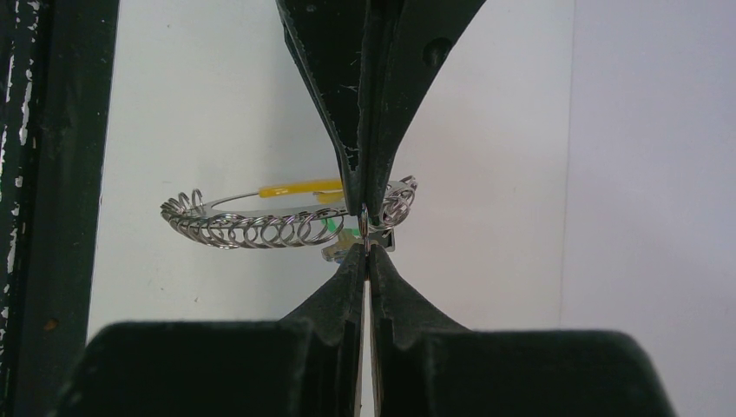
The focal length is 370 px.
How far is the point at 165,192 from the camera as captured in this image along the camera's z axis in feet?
0.931

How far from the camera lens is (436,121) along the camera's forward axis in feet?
1.544

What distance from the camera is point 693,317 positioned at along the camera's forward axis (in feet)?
1.760

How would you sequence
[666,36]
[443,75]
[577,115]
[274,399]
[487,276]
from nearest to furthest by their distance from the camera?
[274,399]
[443,75]
[487,276]
[666,36]
[577,115]

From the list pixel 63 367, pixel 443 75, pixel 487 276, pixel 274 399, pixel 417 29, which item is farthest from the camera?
pixel 487 276

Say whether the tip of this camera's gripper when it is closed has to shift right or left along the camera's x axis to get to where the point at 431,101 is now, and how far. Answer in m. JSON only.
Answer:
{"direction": "right", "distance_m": 0.077}

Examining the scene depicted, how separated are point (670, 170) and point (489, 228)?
30.4cm

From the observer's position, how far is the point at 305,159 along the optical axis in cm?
35.7

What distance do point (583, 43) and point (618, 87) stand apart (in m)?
0.114

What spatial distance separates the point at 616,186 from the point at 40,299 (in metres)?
0.748

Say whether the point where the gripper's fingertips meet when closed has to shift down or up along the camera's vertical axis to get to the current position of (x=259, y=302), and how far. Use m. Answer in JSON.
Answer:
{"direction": "down", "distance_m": 0.066}

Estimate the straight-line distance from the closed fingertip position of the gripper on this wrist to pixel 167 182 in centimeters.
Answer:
20.8

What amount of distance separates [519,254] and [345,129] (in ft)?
1.793

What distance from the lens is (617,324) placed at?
611mm

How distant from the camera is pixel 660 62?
1.943 ft

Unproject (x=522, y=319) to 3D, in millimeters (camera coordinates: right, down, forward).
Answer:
(246, 179, 604)

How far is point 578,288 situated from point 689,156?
0.268 metres

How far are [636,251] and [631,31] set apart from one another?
371 mm

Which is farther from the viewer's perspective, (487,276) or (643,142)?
(643,142)

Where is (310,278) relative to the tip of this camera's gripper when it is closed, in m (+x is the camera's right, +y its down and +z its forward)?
(-0.057, 0.050, 0.212)

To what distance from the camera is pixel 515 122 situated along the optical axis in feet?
1.910

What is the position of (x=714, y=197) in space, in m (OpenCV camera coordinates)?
(0.492, -0.016, 0.529)

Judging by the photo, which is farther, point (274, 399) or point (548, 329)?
point (548, 329)

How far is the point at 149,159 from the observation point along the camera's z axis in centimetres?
27.7

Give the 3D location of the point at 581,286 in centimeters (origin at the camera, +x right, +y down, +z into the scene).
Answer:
(37.4, 13.7, 65.8)

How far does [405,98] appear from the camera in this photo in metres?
0.108
